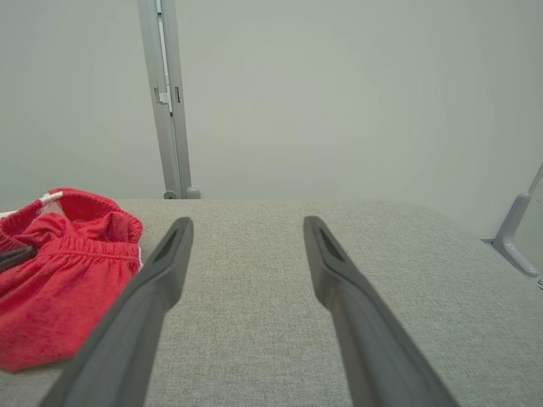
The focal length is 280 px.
The range from the camera to the point at 494,262 is 35.8 cm.
The estimated depth of the point at 349,343 from the camera is 7.0 cm.
The depth of the point at 464,200 is 83.5 cm.
Between the point at 414,252 and the point at 514,121, the greater distance from the camera belongs to the point at 514,121.
